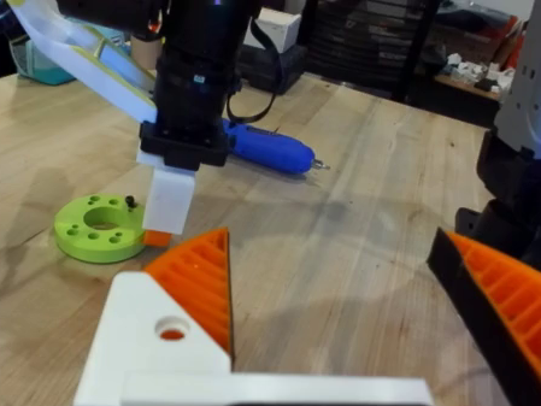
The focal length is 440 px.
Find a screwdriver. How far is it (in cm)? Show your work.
Pixel: (265, 148)
Edges: (268, 166), (279, 134)
Apparent span = √((279 - 268)² + (166 - 134)²) = 34 px
Real span ≈ 4.4 cm
Distance from the camera = focal length × real span / apparent span = 440 × 4.4 / 34 = 56.9 cm
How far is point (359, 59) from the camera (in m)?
1.725
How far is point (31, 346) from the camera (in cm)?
31.4
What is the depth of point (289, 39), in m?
0.869
